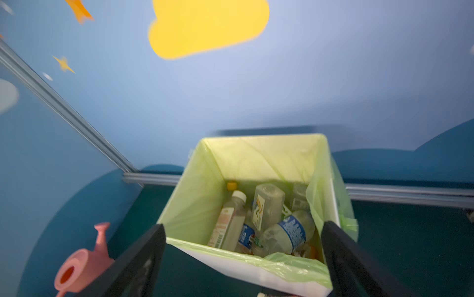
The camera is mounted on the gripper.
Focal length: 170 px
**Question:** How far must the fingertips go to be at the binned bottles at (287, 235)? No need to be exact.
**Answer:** 12 inches.

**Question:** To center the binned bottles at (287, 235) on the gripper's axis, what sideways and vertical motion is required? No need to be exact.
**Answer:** 4 inches to the right, 9 inches down.

